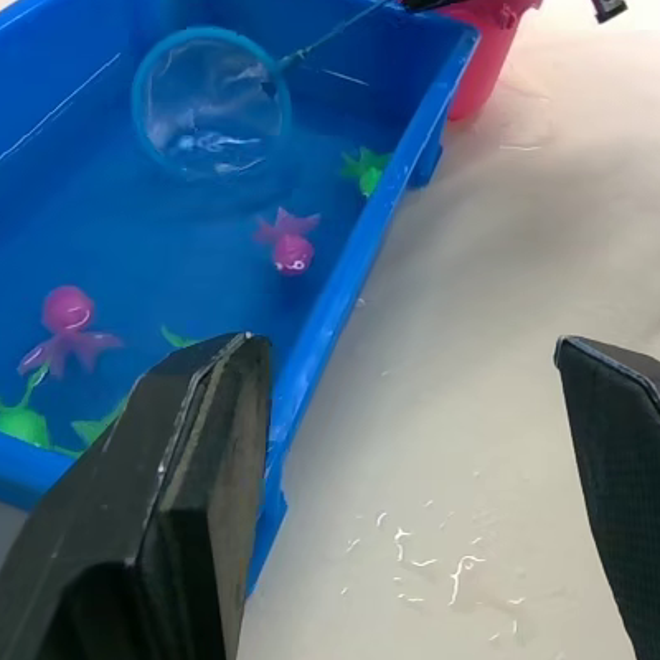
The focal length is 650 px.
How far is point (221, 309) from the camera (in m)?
0.27
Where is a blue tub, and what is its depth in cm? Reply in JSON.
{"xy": [14, 187], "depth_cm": 29.0}
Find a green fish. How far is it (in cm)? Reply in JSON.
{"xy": [22, 423], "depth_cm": 21.8}
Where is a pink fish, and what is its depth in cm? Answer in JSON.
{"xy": [70, 307], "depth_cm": 25.0}
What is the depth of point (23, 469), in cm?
15.3
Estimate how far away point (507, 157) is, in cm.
41.3
